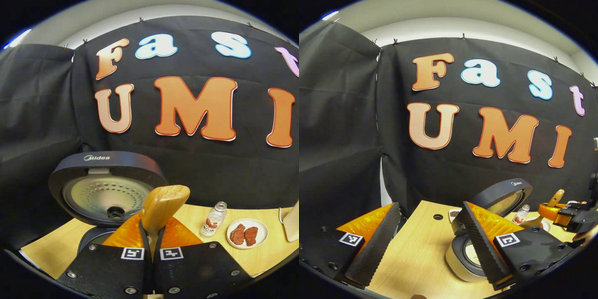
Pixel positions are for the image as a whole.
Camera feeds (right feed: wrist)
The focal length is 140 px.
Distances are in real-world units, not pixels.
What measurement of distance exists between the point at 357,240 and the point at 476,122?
2.393 feet

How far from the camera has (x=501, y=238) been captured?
0.225ft

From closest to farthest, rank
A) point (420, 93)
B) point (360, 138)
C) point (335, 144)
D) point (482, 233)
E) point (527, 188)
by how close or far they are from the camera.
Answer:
point (482, 233) → point (527, 188) → point (335, 144) → point (360, 138) → point (420, 93)

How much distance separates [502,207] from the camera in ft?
1.134

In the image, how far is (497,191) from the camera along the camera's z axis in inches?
9.96

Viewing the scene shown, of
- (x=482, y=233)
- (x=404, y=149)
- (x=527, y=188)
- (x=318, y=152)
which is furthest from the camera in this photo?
(x=404, y=149)

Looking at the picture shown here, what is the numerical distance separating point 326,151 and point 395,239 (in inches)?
21.91

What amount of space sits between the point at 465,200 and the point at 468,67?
0.959 meters

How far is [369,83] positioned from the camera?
26.38 inches

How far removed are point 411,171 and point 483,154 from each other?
515mm

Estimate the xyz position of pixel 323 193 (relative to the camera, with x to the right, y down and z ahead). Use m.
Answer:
(-0.562, 0.229, 0.372)

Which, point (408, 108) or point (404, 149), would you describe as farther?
point (404, 149)

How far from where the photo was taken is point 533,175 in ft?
2.317

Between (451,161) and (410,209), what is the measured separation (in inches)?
25.70

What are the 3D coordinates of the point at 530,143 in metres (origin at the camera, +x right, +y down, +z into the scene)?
(0.491, -0.039, 0.677)

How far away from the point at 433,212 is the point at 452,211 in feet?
0.362

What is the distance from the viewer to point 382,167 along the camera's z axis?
875mm

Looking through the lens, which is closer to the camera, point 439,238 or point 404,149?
point 439,238

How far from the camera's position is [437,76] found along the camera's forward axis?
70.5cm

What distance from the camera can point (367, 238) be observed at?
0.062 metres

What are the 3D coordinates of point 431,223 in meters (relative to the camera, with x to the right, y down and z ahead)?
(-0.077, 0.443, 0.590)

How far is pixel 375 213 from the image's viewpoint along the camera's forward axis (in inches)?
4.14

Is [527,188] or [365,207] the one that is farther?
[365,207]
